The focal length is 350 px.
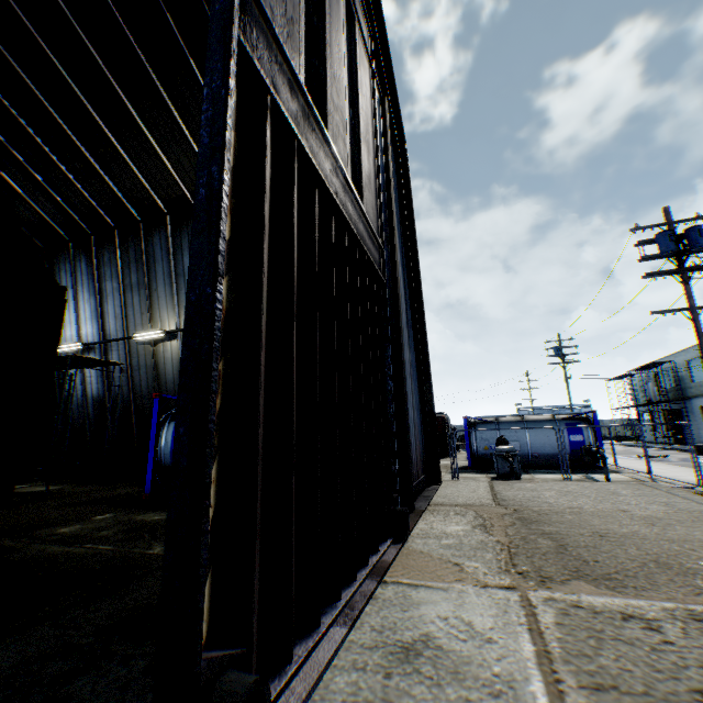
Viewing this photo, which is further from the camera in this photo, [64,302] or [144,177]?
[144,177]

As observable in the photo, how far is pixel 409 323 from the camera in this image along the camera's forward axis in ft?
34.9

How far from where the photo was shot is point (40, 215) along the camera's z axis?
1570 centimetres

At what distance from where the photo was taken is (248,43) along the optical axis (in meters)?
2.72

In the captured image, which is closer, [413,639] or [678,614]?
[413,639]

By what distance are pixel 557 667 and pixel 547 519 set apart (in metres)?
4.63

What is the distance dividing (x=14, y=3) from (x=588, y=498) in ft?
66.8

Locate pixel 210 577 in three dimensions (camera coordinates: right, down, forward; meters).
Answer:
(-0.75, 1.20, 1.88)

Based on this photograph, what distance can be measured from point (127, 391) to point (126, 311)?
3564mm

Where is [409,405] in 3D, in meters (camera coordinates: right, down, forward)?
(1.49, 1.41, 9.11)

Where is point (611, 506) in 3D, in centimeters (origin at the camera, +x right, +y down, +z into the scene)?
(534, 319, 722)

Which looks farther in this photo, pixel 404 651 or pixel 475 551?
pixel 475 551

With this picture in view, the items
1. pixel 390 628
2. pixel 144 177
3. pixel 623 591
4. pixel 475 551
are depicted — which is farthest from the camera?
pixel 144 177

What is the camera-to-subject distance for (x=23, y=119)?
12555mm

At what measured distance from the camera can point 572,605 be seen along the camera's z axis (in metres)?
3.24

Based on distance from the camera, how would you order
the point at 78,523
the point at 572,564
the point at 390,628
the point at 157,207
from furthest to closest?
1. the point at 157,207
2. the point at 78,523
3. the point at 572,564
4. the point at 390,628

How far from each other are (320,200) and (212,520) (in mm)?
3447

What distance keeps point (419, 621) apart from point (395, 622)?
8.0 inches

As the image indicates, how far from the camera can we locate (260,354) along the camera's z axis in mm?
2404

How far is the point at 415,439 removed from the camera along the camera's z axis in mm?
9555

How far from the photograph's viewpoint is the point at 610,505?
7324mm

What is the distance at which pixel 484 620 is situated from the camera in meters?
3.04

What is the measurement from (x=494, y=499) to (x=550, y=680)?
21.8 feet
